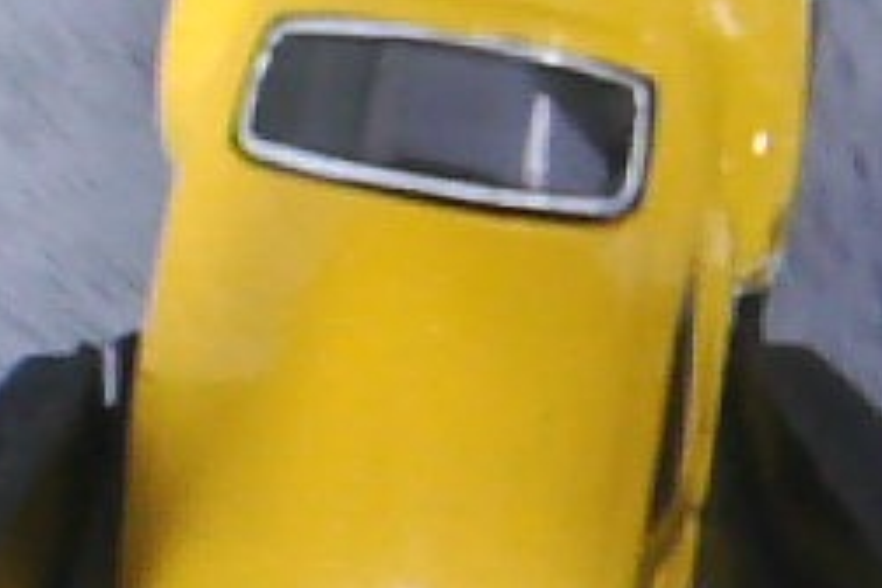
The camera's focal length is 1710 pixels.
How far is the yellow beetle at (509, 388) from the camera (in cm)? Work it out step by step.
Actual size ≈ 3.8 cm
Edges: (140, 353), (715, 408)
Size in pixels = √((715 - 140)² + (408 - 353)²) = 578 px
Distance = focal length · actual size / size in pixels = 1710 · 3.8 / 578 = 11.2 cm
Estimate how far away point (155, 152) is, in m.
0.215
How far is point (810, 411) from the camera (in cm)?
10.5
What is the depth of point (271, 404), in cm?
10.8
